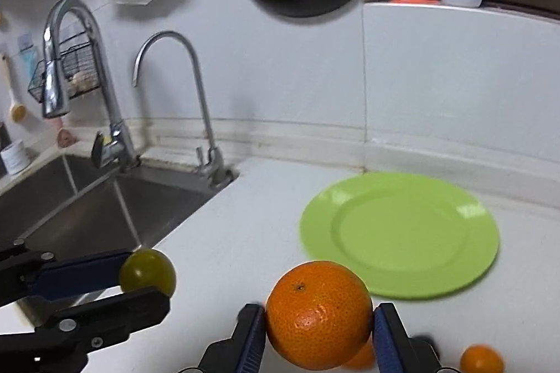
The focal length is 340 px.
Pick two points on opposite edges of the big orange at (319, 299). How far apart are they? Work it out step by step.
Real size ≈ 3.8 cm
Opposite edges: (319, 260), (319, 369)
Size in pixels = 369 - 260 = 109 px
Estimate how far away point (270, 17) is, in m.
0.437
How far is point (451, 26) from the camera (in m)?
0.346
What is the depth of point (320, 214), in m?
0.389
